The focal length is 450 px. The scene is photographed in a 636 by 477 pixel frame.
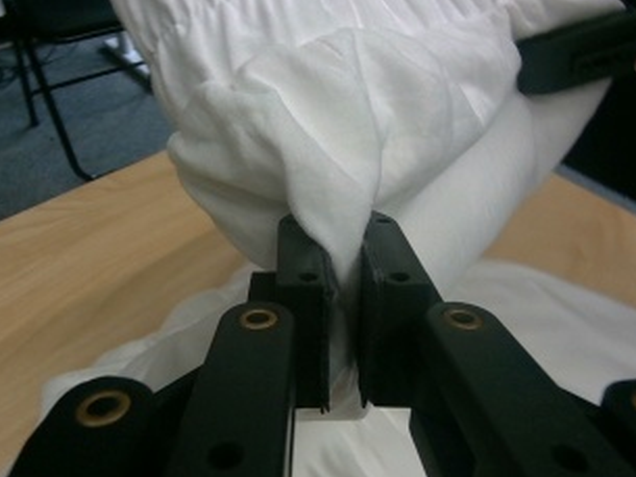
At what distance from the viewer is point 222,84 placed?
106 mm

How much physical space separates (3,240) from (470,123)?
374 millimetres

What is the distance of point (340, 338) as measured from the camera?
9.3cm

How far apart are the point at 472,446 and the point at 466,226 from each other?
0.106 metres

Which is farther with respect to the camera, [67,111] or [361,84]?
[67,111]

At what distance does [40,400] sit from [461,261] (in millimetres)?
264

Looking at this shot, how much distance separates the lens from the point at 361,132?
0.336 ft

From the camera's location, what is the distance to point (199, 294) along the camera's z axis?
1.109 ft

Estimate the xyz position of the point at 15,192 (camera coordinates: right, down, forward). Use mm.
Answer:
(-881, -134, 1260)

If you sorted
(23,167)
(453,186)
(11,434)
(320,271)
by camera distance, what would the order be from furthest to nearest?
1. (23,167)
2. (11,434)
3. (453,186)
4. (320,271)

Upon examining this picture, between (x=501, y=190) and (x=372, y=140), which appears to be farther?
(x=501, y=190)

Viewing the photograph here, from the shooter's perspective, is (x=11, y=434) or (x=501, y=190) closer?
(x=501, y=190)

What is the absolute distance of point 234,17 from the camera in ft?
0.400

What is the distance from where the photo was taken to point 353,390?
93mm

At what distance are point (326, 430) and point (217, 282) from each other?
13.8 cm

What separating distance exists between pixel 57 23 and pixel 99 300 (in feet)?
3.349

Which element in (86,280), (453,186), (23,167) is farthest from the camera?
(23,167)

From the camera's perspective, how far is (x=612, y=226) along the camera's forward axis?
44.3cm

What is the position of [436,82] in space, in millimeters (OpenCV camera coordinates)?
(32, -42, 123)

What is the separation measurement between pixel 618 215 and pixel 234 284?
0.379 metres

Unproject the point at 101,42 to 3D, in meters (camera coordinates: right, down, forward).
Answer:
(-0.974, -0.880, 1.958)

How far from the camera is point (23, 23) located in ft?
3.412

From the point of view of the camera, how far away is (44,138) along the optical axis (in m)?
1.441
